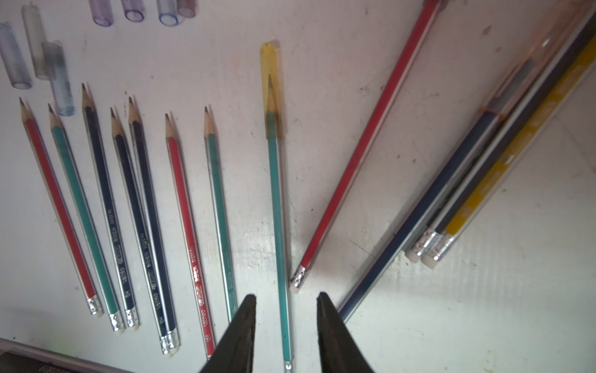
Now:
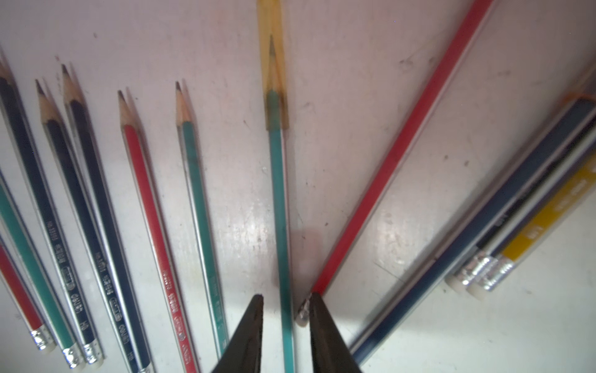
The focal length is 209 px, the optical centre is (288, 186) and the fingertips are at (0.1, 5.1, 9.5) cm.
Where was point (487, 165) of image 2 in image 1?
[429, 161]
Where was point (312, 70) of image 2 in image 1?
[298, 96]
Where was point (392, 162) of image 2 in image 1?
[356, 160]
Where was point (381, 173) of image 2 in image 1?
[348, 169]
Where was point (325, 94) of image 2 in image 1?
[308, 113]
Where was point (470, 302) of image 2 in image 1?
[424, 270]
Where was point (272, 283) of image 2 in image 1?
[271, 258]
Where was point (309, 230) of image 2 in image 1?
[299, 214]
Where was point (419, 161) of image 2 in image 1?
[379, 160]
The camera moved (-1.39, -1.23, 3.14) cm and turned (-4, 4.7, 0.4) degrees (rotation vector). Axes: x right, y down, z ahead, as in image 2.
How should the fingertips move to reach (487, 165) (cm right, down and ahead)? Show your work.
Match in image 1: (429, 161)
Lens distortion: small
Corrected for the turn = (429, 161) rotated by (4, -4.7, -0.4) degrees = (406, 147)
Disparity in x = 406 - 487 = -81 px
Pixels from centre = 406 - 288 = 118 px
Depth = (focal length * move right - pixels from centre * move ahead) / disparity = (209 * (-1.39) - 118 * 3.14) / (-81) = (-290.51 - 370.52) / (-81) = -661.03 / (-81) = 8.2 cm
Right of the camera = (x - centre x) * depth / focal length = (487 - 288) * 8.2 / 209 = 7.8 cm
Down from the camera = (y - centre y) * depth / focal length = (165 - 186) * 8.2 / 209 = -0.8 cm
From the fingertips = (right, down, depth) - fingertips = (7.8, -0.8, 8.2) - (0.1, 5.1, 9.5) = (7.7, -5.9, -1.3) cm
Between the fingers? no
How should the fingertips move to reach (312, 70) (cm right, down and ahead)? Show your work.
Match in image 1: (298, 96)
Lens distortion: small
Corrected for the turn = (298, 96) rotated by (4, -4.7, -0.4) degrees = (280, 78)
Disparity in x = 280 - 312 = -32 px
Pixels from centre = 280 - 288 = -8 px
Depth = (focal length * move right - pixels from centre * move ahead) / disparity = (209 * (-1.39) - (-8) * 3.14) / (-32) = (-290.51 - (-25.12)) / (-32) = -265.39 / (-32) = 8.3 cm
Right of the camera ~ 1.0 cm
Down from the camera ~ -4.3 cm
From the fingertips = (right, down, depth) - fingertips = (1.0, -4.3, 8.3) - (0.1, 5.1, 9.5) = (0.9, -9.4, -1.2) cm
Between the fingers? no
